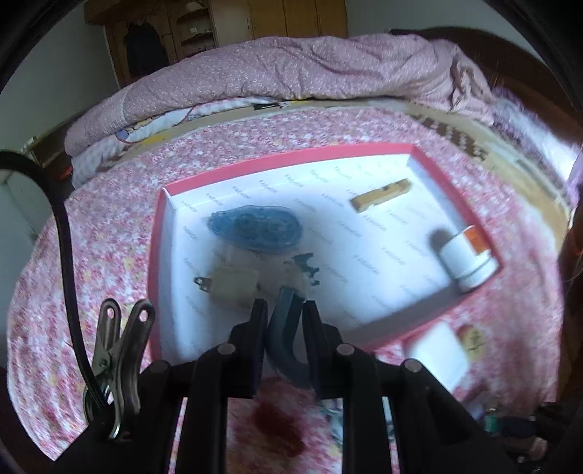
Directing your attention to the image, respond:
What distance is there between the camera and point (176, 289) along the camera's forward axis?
0.529ft

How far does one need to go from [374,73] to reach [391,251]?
58.4cm

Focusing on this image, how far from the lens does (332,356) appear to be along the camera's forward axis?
76 mm

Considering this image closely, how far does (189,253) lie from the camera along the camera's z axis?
17.8 cm

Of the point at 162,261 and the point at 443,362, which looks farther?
the point at 162,261

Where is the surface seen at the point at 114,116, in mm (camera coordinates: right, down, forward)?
(-500, -397, 436)

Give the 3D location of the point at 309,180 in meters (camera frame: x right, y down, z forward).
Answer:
(0.028, -0.070, 0.218)

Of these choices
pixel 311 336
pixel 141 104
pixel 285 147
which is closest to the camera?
pixel 311 336

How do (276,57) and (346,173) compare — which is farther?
(276,57)

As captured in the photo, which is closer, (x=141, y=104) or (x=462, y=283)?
(x=462, y=283)

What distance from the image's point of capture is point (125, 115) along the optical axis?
0.445 meters

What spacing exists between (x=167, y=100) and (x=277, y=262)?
23.96 inches

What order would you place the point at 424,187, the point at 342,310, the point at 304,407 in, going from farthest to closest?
the point at 424,187
the point at 342,310
the point at 304,407

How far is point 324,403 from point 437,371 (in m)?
0.078

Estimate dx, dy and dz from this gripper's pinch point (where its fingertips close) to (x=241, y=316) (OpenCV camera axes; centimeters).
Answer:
(-2.8, 1.2, 1.9)

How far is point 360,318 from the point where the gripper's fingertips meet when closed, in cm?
5.9

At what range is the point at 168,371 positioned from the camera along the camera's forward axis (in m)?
0.065

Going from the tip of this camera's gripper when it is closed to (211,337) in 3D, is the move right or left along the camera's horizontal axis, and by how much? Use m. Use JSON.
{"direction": "left", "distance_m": 0.049}

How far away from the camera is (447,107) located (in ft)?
1.729

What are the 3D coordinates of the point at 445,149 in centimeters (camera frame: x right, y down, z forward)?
(28.9, -17.7, 28.8)

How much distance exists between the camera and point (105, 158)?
49.6cm

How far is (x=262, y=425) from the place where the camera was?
110mm

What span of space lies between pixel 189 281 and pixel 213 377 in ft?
0.379

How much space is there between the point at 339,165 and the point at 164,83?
2.041ft

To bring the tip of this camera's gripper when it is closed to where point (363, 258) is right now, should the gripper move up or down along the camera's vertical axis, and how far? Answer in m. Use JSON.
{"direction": "up", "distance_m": 0.028}

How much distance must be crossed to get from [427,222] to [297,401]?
0.194 meters

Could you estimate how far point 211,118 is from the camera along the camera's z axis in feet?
1.717
